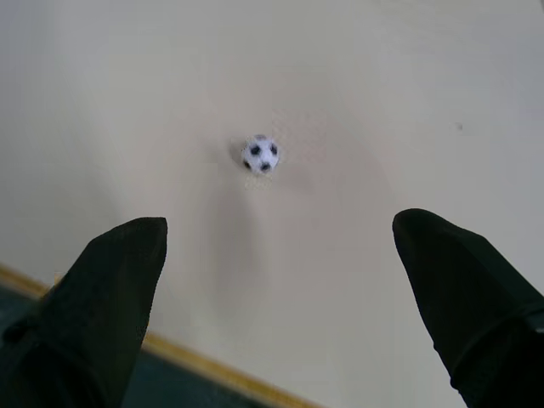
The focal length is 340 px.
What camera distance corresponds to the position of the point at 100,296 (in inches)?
2.44

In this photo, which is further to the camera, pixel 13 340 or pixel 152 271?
pixel 152 271

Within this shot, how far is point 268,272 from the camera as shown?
0.546ft

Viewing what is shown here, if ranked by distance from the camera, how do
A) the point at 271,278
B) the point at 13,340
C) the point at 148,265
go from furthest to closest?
the point at 271,278 > the point at 148,265 > the point at 13,340

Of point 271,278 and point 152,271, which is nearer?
point 152,271

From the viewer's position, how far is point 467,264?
6.9 cm

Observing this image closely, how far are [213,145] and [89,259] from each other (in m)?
0.14

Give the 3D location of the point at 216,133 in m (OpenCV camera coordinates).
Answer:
(-0.032, -0.043, 0.206)

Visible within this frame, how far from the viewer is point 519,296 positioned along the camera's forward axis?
60mm

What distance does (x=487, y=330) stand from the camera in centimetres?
6.3

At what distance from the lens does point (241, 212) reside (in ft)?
0.61

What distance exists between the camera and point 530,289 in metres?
0.06

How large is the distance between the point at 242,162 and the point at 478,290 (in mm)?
151

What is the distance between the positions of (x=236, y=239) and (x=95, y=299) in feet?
0.38

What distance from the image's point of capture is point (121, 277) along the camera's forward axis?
0.224ft

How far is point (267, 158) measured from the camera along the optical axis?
203 mm

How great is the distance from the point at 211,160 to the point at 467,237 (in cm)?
14.9

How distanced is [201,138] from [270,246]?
0.261ft

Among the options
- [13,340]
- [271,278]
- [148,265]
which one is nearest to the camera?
[13,340]

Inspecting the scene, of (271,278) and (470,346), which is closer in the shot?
(470,346)

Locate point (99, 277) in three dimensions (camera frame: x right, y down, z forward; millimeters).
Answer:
(-32, 14, 64)

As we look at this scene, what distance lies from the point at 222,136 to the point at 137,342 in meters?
0.15

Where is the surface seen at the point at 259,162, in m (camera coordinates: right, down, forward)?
(-0.005, -0.024, 0.201)
